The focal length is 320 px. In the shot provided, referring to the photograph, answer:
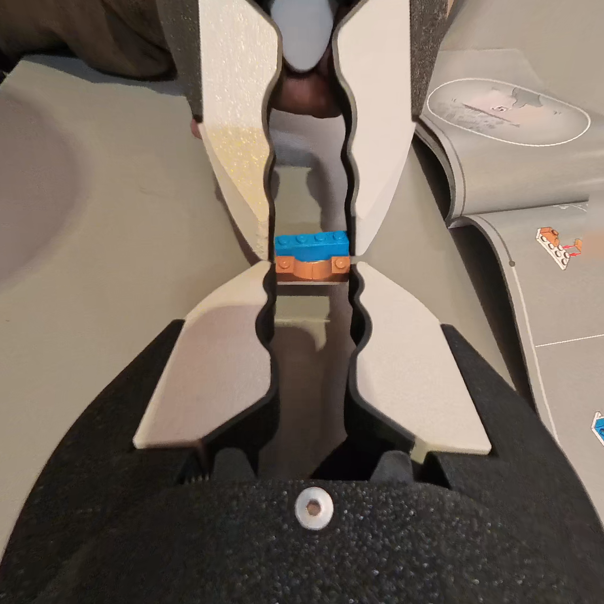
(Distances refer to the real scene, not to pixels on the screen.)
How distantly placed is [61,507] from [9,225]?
199 mm

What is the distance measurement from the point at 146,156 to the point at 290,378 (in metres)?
0.173

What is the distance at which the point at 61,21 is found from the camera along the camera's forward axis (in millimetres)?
212

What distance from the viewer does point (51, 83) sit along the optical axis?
0.233 metres

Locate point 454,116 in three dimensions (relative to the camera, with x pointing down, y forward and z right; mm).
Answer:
(-130, 211, 107)

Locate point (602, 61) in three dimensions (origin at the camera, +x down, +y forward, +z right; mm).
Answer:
(-224, 272, 279)

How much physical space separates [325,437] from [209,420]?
96 mm

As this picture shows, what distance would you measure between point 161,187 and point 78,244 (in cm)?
5.8

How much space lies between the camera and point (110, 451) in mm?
64

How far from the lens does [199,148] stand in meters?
0.215

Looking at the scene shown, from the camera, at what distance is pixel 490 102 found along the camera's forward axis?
0.749 ft

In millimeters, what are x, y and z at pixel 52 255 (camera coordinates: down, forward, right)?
(-27, 181, -138)

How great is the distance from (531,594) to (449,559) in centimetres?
1.0

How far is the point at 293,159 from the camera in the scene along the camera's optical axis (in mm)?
215

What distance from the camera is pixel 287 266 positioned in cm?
13.3

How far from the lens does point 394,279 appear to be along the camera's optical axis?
0.183 m

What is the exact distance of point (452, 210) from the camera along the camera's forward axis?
18.8cm
